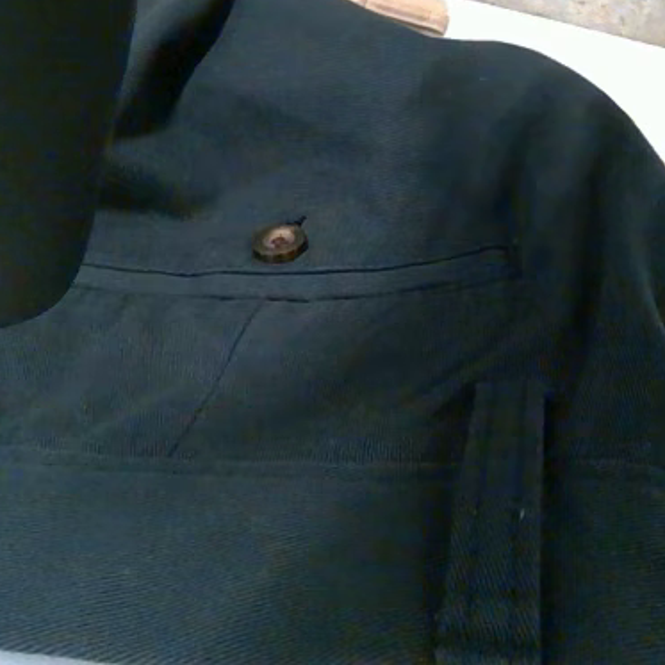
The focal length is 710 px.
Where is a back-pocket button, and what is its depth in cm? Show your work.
Pixel: (279, 241)
Endpoints: (254, 253), (305, 236)
Span in the image = √((305 - 254)² + (253 - 236)²) = 54 px
Physical span ≈ 1.5 cm
Distance = focal length × physical span / span in the image = 710 × 1.5 / 54 = 19.7 cm
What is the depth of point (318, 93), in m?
0.23
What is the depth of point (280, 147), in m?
0.23
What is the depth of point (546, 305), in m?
0.17
